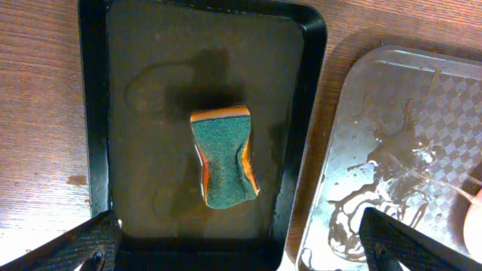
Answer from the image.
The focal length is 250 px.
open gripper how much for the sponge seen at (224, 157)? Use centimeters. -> 5 cm.
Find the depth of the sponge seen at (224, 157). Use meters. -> 0.23 m.
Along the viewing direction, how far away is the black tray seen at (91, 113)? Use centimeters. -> 20 cm.
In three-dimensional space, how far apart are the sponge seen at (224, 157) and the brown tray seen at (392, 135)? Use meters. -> 0.20 m.
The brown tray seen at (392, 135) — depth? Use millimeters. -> 283 mm.
